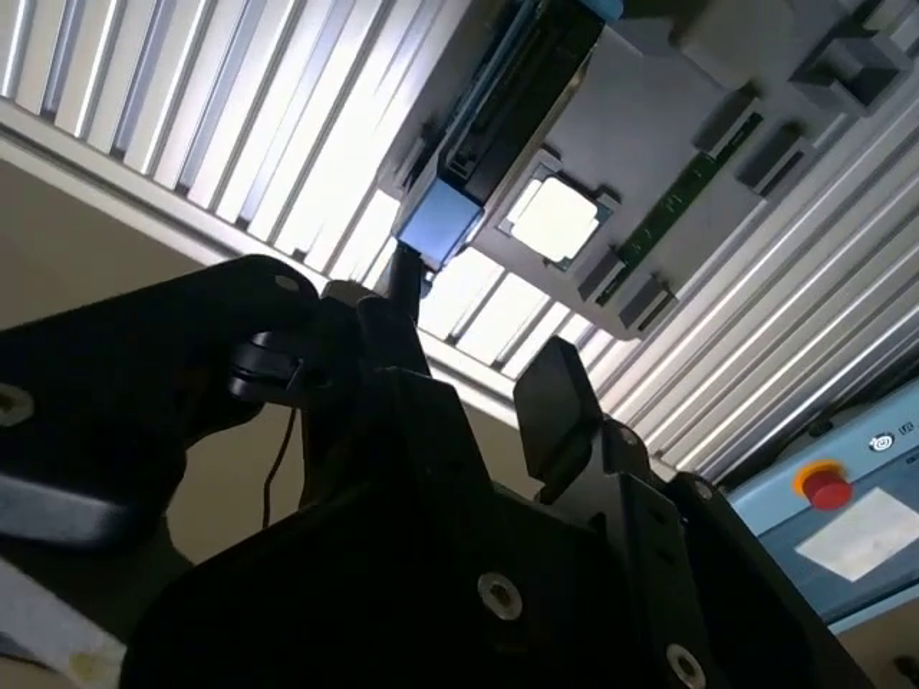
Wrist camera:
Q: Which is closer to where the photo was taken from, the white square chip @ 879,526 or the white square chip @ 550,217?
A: white square chip @ 550,217
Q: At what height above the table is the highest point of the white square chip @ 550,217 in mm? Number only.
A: 22
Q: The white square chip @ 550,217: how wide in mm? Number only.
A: 50
